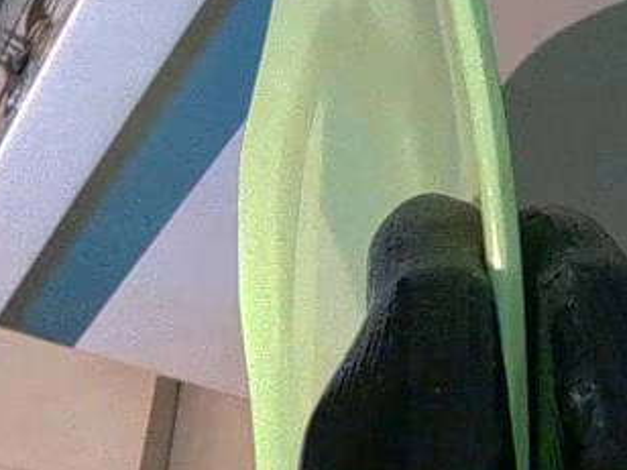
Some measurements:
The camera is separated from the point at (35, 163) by 36 centimetres.
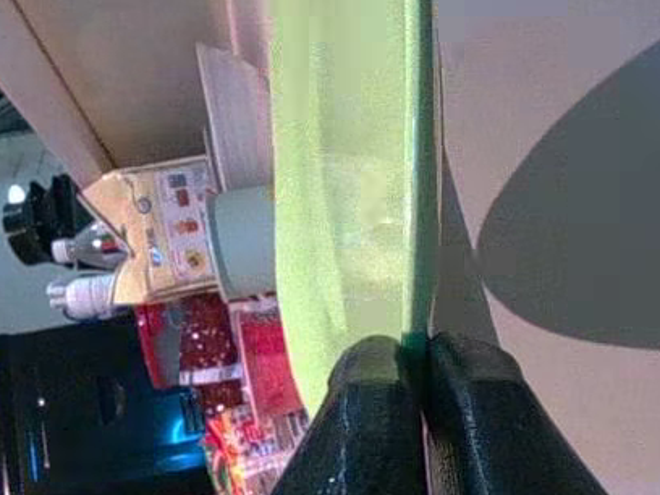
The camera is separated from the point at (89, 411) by 93 centimetres.
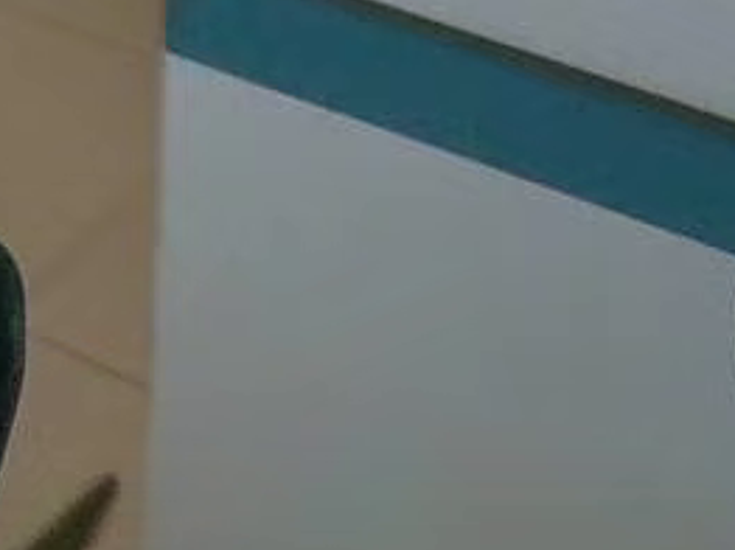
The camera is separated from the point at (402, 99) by 29 centimetres.
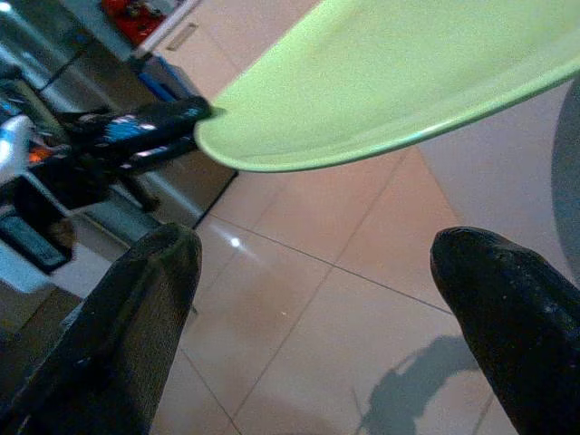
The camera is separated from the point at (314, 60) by 22 centimetres.
